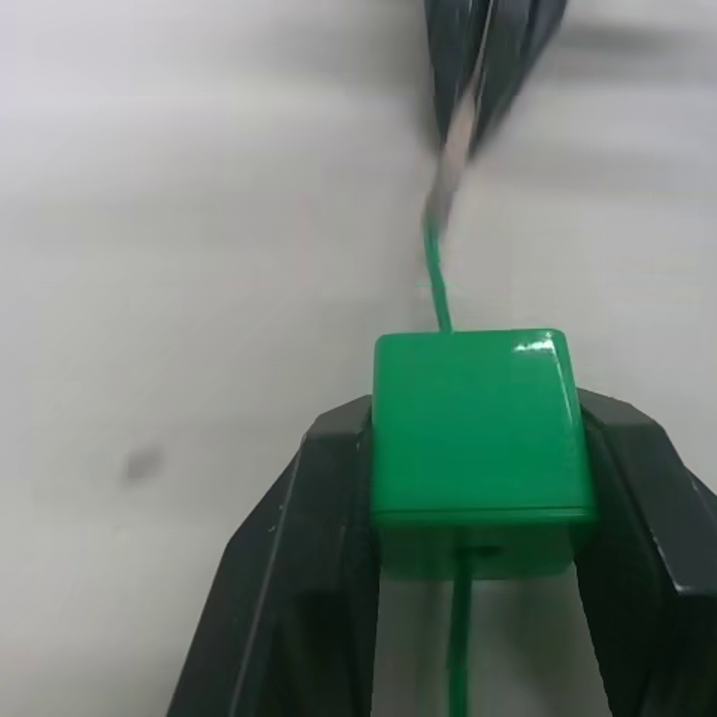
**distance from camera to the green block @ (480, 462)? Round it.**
Roughly 7 centimetres.

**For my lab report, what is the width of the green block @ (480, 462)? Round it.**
Maybe 3 centimetres.

